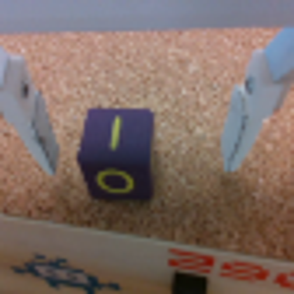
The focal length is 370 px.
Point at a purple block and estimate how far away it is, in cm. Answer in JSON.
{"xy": [117, 152], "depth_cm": 17.6}
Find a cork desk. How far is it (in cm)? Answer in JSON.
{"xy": [183, 71], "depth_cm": 26.1}
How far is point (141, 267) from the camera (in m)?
0.236
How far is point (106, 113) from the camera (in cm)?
18.9
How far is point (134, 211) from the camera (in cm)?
19.9
